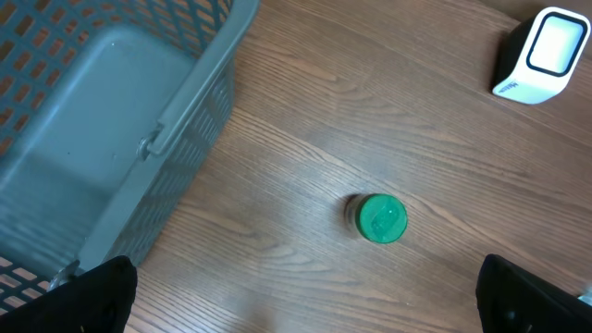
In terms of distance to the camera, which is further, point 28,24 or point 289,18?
point 289,18

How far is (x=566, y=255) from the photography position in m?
0.50

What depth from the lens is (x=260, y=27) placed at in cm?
49.6

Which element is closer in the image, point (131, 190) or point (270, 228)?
point (131, 190)

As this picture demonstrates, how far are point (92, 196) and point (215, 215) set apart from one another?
18.4 cm

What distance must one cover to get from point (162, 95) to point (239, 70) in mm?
126

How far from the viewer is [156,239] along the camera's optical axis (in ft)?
1.47

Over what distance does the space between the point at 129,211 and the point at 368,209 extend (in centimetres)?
28.3

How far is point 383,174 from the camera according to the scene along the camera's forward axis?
0.49 metres

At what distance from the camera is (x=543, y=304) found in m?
0.07

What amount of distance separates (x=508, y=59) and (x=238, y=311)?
1.940ft

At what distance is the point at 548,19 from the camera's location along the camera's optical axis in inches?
17.55

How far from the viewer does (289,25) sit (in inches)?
19.73

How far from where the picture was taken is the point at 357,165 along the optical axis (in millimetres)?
486

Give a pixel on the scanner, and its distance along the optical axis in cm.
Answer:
[543, 55], 45.5 cm

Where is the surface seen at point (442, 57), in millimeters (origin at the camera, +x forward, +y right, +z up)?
(518, 252, 190)

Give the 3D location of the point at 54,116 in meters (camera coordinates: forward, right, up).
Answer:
(0.452, -0.369, 0.078)

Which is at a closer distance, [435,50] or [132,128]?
[132,128]
